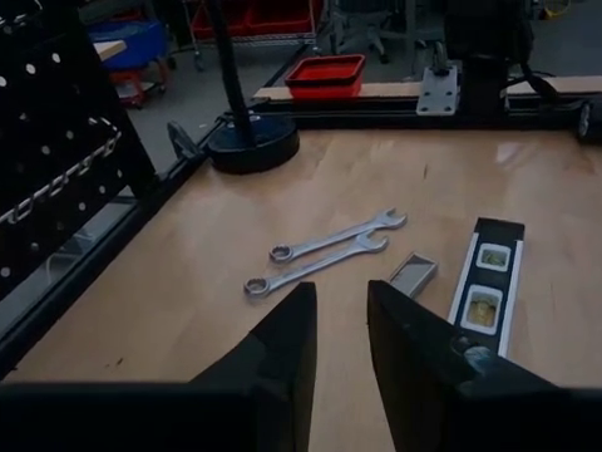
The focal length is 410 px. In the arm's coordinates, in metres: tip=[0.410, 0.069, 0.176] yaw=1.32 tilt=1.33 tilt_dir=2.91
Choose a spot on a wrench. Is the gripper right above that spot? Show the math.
Wrench: at (258, 286)
Where the gripper would land: below the image
Offset right in the image ~ -0.069 m
Offset up in the image ~ 0.197 m
Image right, in the arm's axes = (cos(yaw), sin(yaw)) = (cos(1.32), sin(1.32)) = (0.248, 0.969)
Image up, in the arm's axes = (-sin(yaw), cos(yaw)) = (-0.969, 0.248)
Move = offset right * image right + offset up * image up = -0.069 * (0.248, 0.969) + 0.197 * (-0.969, 0.248) = (-0.208, -0.018) m
Target = tip + move = (0.410, 0.069) + (-0.208, -0.018) = (0.202, 0.051) m
Length of the move = sqrt((-0.208)**2 + (-0.018)**2) = 0.209 m
Lined up (within 0.02 m)? 0.209 >= 0.02, so no
